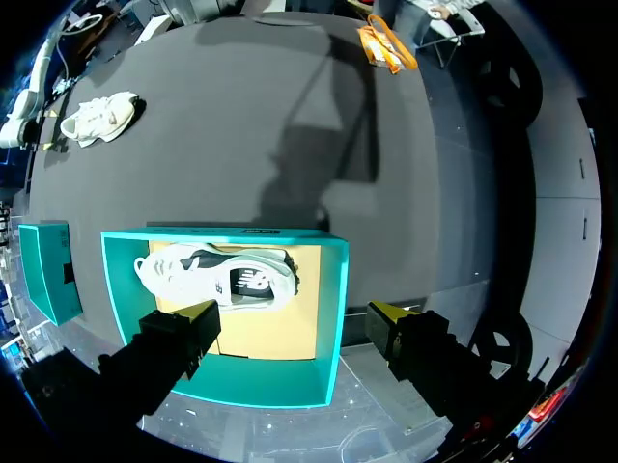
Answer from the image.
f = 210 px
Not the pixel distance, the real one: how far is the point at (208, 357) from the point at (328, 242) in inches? 14.9
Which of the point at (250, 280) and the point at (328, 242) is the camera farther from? point at (250, 280)
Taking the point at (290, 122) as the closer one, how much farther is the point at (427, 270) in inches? 2.2
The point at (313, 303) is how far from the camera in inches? 15.0
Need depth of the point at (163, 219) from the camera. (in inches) 13.5
